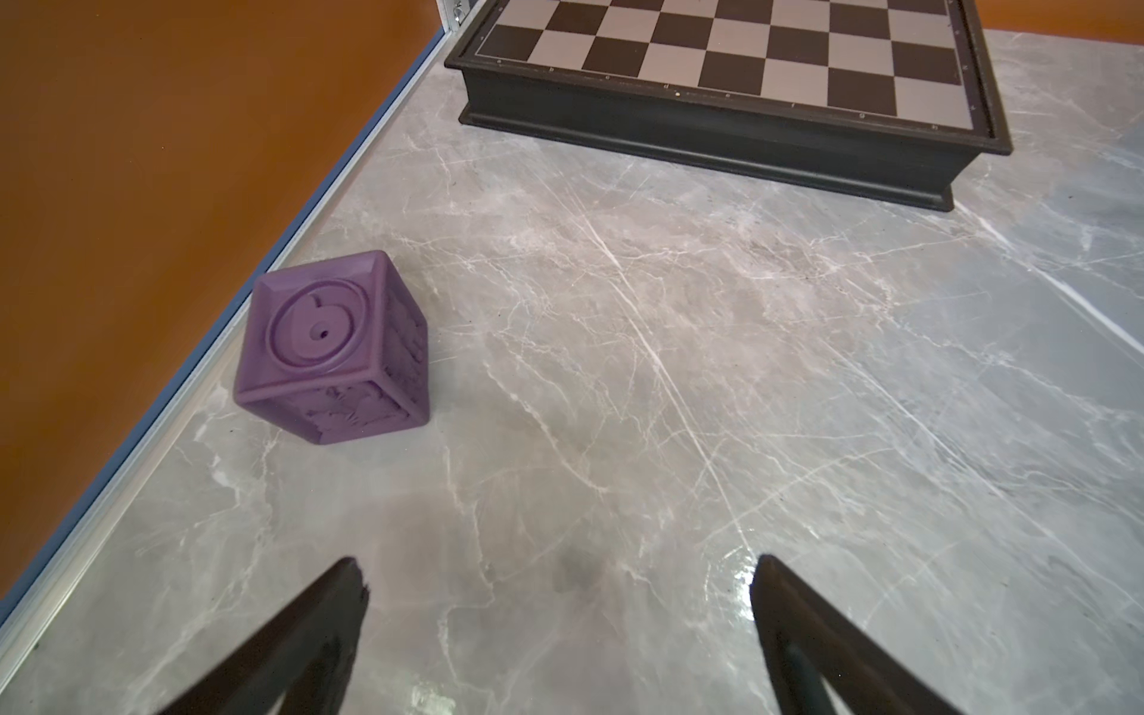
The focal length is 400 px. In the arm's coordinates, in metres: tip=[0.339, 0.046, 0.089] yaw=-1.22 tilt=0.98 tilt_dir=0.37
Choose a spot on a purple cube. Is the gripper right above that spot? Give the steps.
Purple cube: at (334, 347)
Going straight down, the gripper lands at: (563, 583)
Error right in the image: about -0.086 m
Error up in the image: about 0.073 m
Image right, in the arm's axes = (cos(yaw), sin(yaw)) = (cos(-1.22), sin(-1.22)) = (0.344, -0.939)
Image up, in the arm's axes = (-sin(yaw), cos(yaw)) = (0.939, 0.344)
Move = error right * image right + error up * image up = -0.086 * (0.344, -0.939) + 0.073 * (0.939, 0.344) = (0.039, 0.106) m
Target = tip + move = (0.339, 0.046) + (0.039, 0.106) = (0.378, 0.152) m
Distance to move = sqrt(0.039^2 + 0.106^2) = 0.113 m
Lined up (within 0.02 m)? 0.113 >= 0.02, so no
